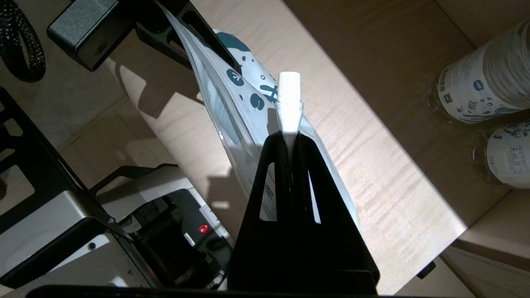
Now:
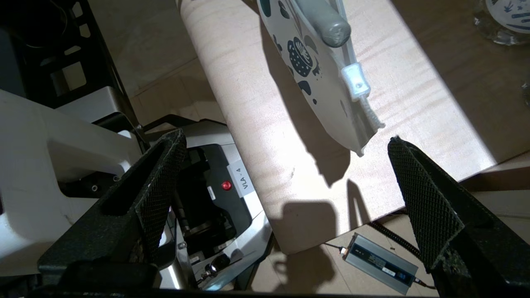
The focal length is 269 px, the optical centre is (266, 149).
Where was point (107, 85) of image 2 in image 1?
[64, 190]
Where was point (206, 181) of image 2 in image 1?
[180, 225]
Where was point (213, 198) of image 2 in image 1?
[193, 244]
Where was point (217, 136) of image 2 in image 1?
[182, 181]
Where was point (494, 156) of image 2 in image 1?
[464, 221]
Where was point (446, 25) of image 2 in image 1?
[409, 111]
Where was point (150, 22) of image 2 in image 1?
[66, 56]
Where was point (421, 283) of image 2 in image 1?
hidden
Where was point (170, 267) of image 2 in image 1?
out of view
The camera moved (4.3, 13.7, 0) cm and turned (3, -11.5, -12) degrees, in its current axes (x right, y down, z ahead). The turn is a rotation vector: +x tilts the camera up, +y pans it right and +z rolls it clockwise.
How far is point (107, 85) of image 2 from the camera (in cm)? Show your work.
Match in image 1: (64, 190)
Lens distortion: small
Without the rotation = (64, 190) rotated by (-3, 11.5, 12) degrees = (132, 166)
Disparity in y = 166 - 85 = 81 px
Pixels from centre = 166 - 149 = 17 px
Depth = (focal length * move down - pixels from centre * move ahead) / disparity = (269 * 13.7 - 17 * 0) / 81 = (3685.3 - 0) / 81 = 3685.3 / 81 = 45.5 cm
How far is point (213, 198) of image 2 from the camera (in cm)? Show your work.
Match in image 1: (193, 244)
Lens distortion: small
Without the rotation = (193, 244) rotated by (-3, 11.5, 12) degrees = (229, 244)
Disparity in y = 244 - 198 = 46 px
Pixels from centre = 244 - 149 = 95 px
Depth = (focal length * move down - pixels from centre * move ahead) / disparity = (269 * 13.7 - 95 * 0) / 46 = (3685.3 - 0) / 46 = 3685.3 / 46 = 80.1 cm
